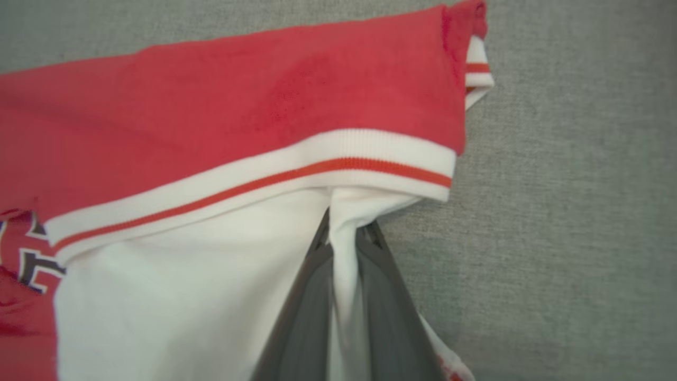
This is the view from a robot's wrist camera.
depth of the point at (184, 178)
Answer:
4.1 in
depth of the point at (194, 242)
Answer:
4.0 in
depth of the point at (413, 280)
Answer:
3.8 in
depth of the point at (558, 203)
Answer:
3.7 in
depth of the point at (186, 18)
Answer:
4.9 in
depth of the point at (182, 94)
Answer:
4.4 in
